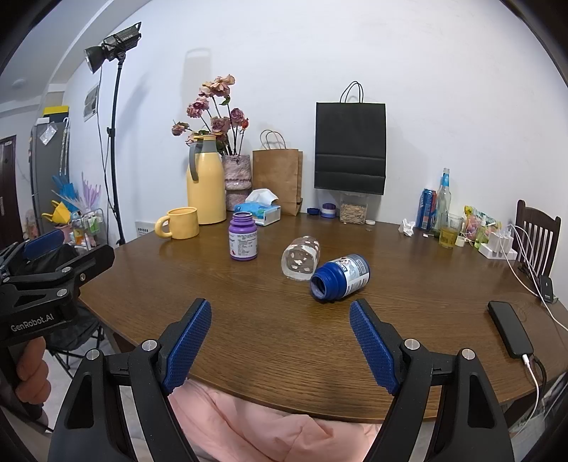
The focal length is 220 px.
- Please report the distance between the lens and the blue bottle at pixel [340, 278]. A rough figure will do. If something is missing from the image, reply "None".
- 321 millimetres
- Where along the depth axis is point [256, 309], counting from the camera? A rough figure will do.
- 324 millimetres
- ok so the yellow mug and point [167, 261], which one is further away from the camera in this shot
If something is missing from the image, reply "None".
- the yellow mug
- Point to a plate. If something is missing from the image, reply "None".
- None
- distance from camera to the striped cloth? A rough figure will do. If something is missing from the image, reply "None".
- None
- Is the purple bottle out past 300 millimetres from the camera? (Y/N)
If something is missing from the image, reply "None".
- Y
